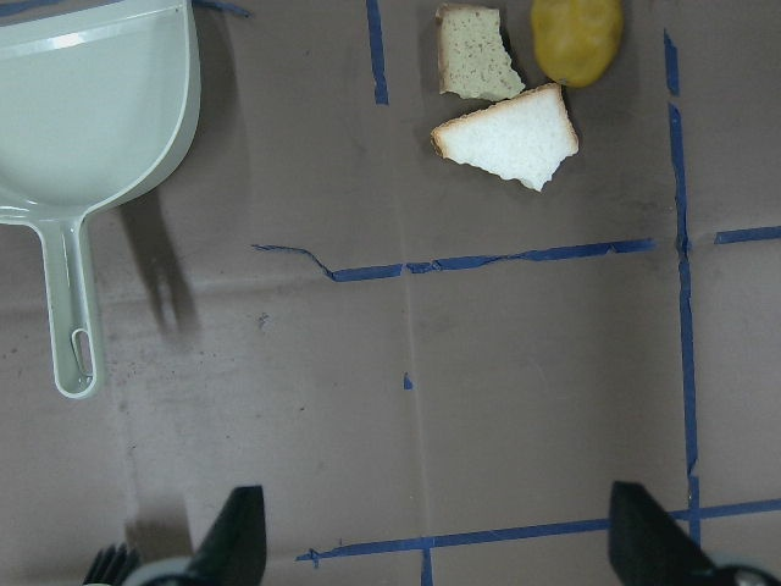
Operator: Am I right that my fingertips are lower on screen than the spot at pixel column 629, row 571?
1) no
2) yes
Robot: 1
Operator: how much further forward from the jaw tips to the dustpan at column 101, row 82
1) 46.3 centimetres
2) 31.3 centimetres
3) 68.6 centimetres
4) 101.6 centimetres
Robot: 2
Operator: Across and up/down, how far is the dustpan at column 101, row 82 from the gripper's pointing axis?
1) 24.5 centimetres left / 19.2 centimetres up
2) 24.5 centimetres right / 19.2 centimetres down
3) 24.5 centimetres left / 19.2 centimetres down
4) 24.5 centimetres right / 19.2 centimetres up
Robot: 1
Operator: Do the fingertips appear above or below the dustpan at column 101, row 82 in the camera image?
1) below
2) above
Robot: 1
